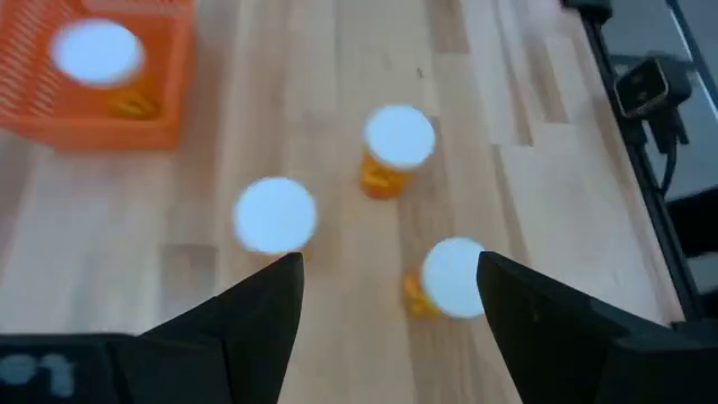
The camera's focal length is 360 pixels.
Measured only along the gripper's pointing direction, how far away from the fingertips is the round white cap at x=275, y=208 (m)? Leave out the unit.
0.093

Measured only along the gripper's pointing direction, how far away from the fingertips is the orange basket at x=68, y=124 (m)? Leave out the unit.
0.120

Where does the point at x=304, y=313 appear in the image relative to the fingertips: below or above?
below

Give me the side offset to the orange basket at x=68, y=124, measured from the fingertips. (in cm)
left: 18.5

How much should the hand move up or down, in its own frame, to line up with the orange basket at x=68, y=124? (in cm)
up: 2.8

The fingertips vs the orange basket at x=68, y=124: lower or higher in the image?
lower

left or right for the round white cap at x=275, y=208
left

